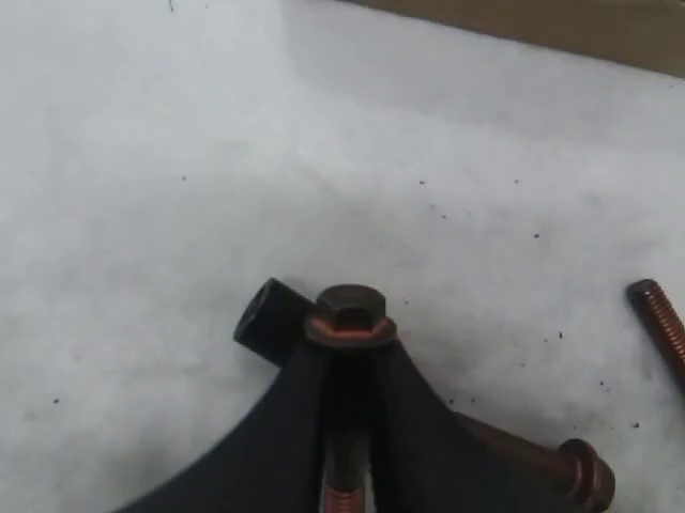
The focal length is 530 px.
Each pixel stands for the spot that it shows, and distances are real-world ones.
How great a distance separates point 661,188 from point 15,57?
0.197 meters

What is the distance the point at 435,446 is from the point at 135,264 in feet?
0.309

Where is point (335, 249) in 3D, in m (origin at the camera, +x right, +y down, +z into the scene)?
(-0.002, 0.005, 0.151)

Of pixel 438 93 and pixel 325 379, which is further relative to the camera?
pixel 438 93

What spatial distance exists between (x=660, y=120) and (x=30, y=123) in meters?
0.193

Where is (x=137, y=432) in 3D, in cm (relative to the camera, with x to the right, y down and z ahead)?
(-5.2, 5.0, 13.3)

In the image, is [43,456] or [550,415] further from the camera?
[550,415]

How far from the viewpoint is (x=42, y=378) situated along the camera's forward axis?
5.10 inches

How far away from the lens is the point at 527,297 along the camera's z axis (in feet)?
0.533

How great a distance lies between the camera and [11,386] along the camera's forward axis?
5.04 inches

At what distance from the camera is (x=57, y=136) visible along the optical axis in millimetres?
137

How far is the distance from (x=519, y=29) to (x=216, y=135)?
3.81 inches

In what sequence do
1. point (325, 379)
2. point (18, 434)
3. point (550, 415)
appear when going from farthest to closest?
point (550, 415) → point (18, 434) → point (325, 379)

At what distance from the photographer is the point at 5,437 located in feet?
0.414

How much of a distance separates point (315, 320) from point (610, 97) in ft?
0.432

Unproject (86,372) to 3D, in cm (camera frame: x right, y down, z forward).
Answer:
(-6.4, 3.4, 13.2)

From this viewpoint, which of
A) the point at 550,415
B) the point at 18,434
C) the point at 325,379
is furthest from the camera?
the point at 550,415

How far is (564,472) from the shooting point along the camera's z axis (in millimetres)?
140

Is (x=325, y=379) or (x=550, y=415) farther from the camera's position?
(x=550, y=415)

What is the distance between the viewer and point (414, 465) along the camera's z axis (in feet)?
0.227

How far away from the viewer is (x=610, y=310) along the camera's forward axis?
0.168 meters

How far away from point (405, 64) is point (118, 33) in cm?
8.2

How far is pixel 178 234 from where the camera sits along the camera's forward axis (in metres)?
0.141
